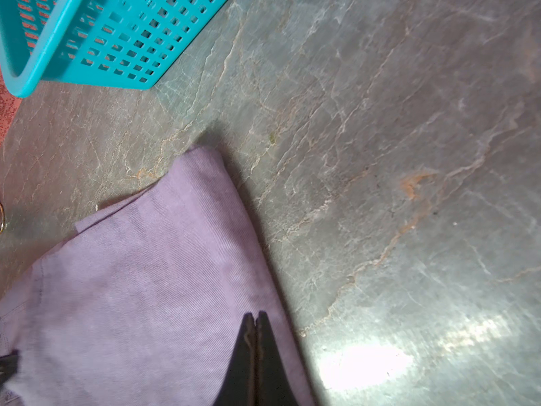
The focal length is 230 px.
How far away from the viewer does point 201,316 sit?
0.191 m

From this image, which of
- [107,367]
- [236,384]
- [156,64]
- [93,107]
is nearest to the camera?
[236,384]

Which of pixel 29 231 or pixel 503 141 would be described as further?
pixel 29 231

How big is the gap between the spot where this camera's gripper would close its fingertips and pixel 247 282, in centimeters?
8.1

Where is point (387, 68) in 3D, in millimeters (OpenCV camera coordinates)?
(74, -80, 151)

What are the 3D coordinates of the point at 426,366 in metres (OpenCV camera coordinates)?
(0.092, 0.091, 0.148)

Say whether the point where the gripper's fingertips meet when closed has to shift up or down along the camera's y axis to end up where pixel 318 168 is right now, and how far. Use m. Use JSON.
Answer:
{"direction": "up", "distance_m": 0.072}

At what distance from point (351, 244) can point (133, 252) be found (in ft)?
0.669

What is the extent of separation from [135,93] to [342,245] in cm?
26.5

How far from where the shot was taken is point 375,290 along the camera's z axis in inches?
6.20

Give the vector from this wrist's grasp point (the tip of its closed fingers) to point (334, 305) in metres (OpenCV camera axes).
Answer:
(0.053, 0.019, 0.072)

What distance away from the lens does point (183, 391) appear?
0.197 metres

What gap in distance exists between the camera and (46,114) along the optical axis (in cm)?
33.7

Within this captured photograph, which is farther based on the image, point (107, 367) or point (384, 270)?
point (107, 367)

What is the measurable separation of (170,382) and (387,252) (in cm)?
20.8

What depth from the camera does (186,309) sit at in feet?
0.635

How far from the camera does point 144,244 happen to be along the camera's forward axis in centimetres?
21.5

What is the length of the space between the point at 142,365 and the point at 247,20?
0.308 m

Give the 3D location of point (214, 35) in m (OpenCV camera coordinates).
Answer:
(-0.052, -0.144, 0.202)

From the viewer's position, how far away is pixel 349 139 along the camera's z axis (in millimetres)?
161

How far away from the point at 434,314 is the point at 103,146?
36.1cm

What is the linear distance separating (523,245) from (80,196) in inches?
16.93

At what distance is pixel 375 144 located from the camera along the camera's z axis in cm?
15.5

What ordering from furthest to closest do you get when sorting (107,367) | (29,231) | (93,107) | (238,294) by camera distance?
(29,231), (93,107), (107,367), (238,294)

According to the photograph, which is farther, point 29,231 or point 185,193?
point 29,231

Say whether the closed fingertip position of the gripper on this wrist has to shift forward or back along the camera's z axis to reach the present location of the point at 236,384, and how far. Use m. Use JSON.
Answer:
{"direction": "back", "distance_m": 0.034}

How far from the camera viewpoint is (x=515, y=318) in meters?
0.132
